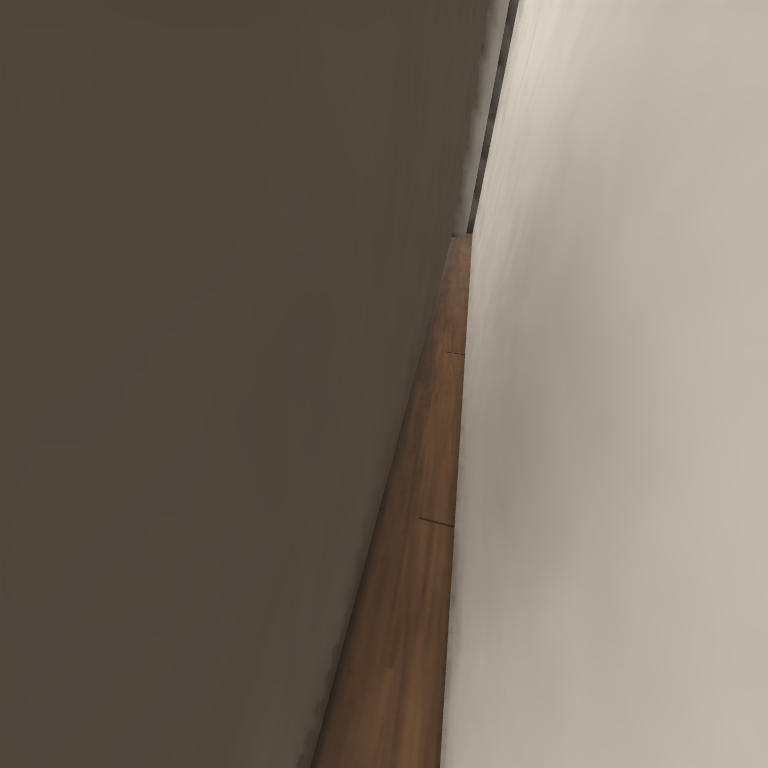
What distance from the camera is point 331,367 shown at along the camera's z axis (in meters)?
0.371

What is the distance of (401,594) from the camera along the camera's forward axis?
0.955 meters

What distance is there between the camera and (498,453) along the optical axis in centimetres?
66.5

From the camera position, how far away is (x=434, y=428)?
1.499m

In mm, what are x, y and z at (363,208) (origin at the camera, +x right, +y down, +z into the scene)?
(-27, -233, 385)

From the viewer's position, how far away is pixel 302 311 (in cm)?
27.2

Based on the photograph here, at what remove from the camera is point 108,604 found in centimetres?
13.7

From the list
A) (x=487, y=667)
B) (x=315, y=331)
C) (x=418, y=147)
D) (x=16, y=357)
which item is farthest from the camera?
(x=418, y=147)

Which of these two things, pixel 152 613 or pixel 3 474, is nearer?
pixel 3 474

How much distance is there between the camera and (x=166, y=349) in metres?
0.144

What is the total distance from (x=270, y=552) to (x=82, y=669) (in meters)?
0.169

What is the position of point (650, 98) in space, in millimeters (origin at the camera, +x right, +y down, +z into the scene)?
(280, -300, 305)

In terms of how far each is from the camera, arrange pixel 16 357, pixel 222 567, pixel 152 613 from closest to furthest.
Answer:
1. pixel 16 357
2. pixel 152 613
3. pixel 222 567

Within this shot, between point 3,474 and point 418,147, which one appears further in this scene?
point 418,147

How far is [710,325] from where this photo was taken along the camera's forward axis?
0.623ft

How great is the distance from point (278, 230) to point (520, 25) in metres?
3.539

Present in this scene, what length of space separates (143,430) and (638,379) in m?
0.351

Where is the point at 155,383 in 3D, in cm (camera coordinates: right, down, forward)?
(-11.1, 0.0, 14.1)

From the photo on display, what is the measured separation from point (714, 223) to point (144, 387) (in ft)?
1.194

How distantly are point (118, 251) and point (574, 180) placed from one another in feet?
2.074

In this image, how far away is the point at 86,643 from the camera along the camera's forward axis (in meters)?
0.130

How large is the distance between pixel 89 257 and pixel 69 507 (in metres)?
0.097

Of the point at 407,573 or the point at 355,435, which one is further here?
the point at 407,573
